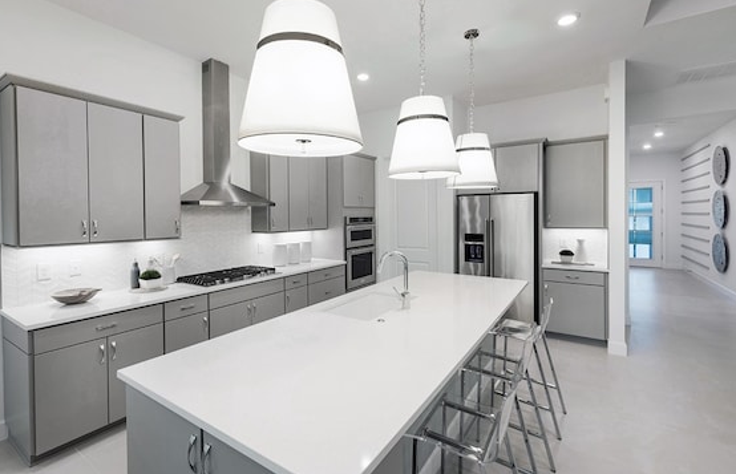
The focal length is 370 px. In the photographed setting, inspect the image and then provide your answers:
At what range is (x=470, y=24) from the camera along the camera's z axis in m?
3.11

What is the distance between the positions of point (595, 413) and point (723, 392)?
1285 millimetres

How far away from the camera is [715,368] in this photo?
3.63 meters

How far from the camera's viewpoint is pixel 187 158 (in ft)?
11.8

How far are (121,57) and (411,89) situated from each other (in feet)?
10.1

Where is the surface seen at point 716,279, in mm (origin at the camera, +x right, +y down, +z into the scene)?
(6612, 812, 7284)

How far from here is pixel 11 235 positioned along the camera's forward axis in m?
2.32

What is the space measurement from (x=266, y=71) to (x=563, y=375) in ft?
11.9

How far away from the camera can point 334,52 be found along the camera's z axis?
3.92 feet

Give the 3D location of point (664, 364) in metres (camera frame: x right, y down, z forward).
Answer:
(2.89, 1.25, 3.72)

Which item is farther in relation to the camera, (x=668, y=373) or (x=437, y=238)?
(x=437, y=238)

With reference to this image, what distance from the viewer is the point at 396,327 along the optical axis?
2016 mm

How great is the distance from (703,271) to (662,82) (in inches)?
223

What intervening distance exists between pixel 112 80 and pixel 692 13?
15.4 feet

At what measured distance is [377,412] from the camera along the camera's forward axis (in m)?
1.14

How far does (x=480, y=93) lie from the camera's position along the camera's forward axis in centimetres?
480

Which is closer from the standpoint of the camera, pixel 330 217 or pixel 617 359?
pixel 617 359

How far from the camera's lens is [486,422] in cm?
255

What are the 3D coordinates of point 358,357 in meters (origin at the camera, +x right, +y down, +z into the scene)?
(-0.05, 0.52, 1.58)

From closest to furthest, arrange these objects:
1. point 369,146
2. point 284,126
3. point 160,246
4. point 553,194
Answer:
point 284,126, point 160,246, point 553,194, point 369,146

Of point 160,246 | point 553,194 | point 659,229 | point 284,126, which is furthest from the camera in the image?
point 659,229

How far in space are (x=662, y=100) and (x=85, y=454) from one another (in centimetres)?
679

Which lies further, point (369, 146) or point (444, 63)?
point (369, 146)
